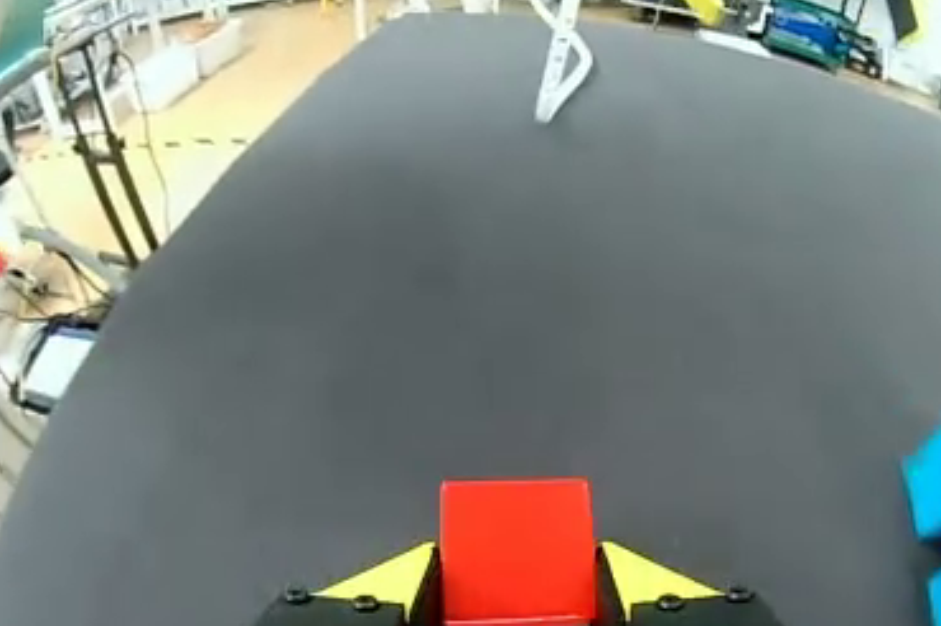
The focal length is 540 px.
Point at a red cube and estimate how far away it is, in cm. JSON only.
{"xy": [517, 538], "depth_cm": 10.0}
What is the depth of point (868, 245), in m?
0.257
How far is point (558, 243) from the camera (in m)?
0.230
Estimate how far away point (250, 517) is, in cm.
14.0
